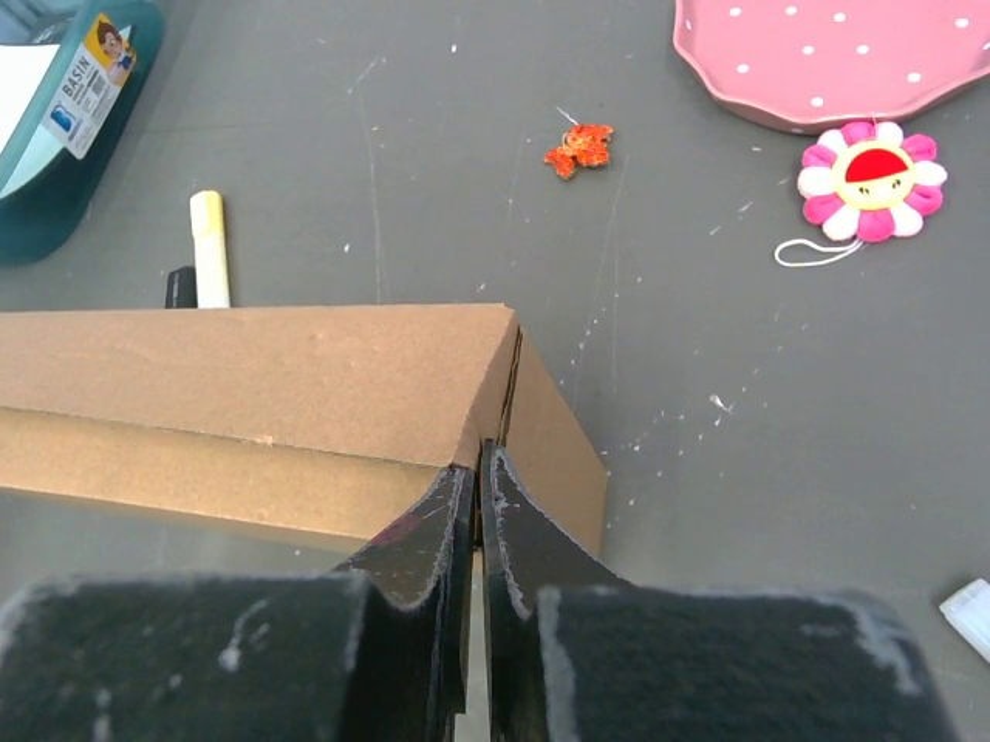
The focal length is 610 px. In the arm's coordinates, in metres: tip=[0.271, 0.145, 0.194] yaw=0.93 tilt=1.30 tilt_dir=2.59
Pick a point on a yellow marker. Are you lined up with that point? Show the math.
Yellow marker: pixel (204, 204)
Spot straight below the gripper: (479, 458)
Gap right in the image ≈ -0.282 m
Gap up in the image ≈ 0.269 m
Image right, in the arm's axes = (cos(yaw), sin(yaw)) = (cos(0.93), sin(0.93)) = (0.598, 0.802)
Image up, in the arm's axes = (-sin(yaw), cos(yaw)) = (-0.802, 0.598)
Move = gap right × image right + gap up × image up = -0.282 × (0.598, 0.802) + 0.269 × (-0.802, 0.598) = (-0.384, -0.065) m
Target = tip + move = (0.271, 0.145) + (-0.384, -0.065) = (-0.113, 0.080) m
Length of the move = √((-0.384)² + (-0.065)²) = 0.389 m
Lined up (within 0.02 m)? 0.389 ≥ 0.02, so no
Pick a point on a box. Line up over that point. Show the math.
Box: pixel (300, 424)
Spot straight below the gripper: (479, 458)
Gap right in the image ≈ -0.047 m
Gap up in the image ≈ 0.011 m
Image right, in the arm's axes = (cos(yaw), sin(yaw)) = (cos(0.93), sin(0.93)) = (0.598, 0.802)
Image up, in the arm's axes = (-sin(yaw), cos(yaw)) = (-0.802, 0.598)
Move = gap right × image right + gap up × image up = -0.047 × (0.598, 0.802) + 0.011 × (-0.802, 0.598) = (-0.037, -0.031) m
Target = tip + move = (0.271, 0.145) + (-0.037, -0.031) = (0.234, 0.114) m
Length of the move = √((-0.037)² + (-0.031)²) = 0.048 m
Already lined up (within 0.02 m)? 0.048 ≥ 0.02, so no
